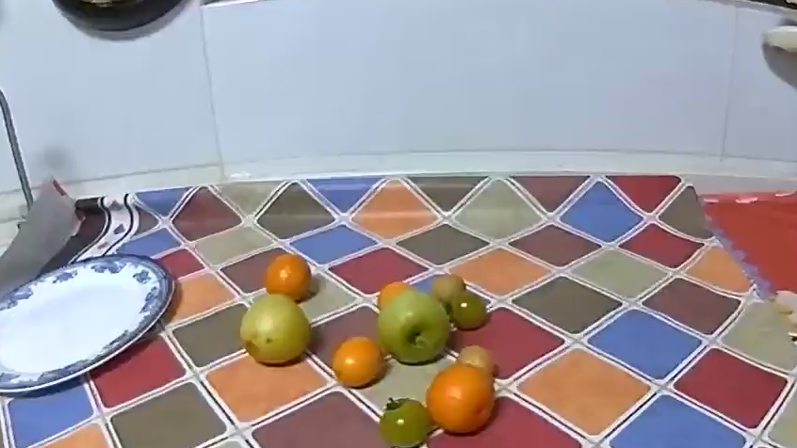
Prompt: Is the green apple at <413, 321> narrow enough to grasp if the fingers open to 11cm?
Response: yes

Prompt: If you use the green apple as a reference, is the blue-and-white plate at <83, 312> on the left or the right in the photo?
Response: left

